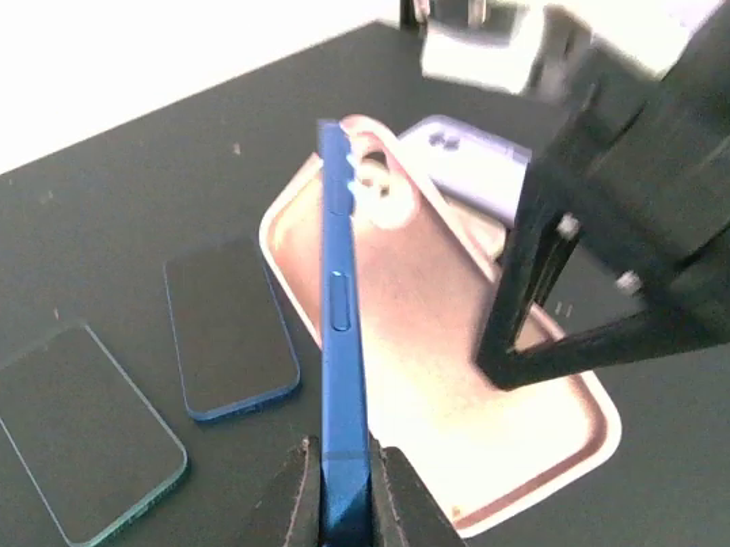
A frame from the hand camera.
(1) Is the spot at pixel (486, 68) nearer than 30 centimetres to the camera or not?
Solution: Yes
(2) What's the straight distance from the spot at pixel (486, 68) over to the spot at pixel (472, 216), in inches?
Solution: 10.7 inches
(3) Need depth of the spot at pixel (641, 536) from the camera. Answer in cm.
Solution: 25.8 centimetres
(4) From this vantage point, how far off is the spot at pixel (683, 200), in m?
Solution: 0.113 metres
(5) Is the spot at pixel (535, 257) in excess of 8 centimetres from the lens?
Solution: Yes
